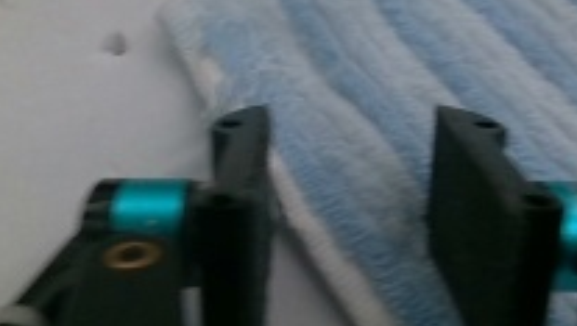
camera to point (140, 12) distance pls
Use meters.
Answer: 0.14 meters.
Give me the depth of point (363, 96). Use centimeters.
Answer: 13 centimeters.
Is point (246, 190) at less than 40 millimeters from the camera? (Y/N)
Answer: N.
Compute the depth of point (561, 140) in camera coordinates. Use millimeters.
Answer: 120 millimeters.
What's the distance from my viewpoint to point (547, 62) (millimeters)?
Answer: 129 millimeters.
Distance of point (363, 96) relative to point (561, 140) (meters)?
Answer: 0.04 meters.
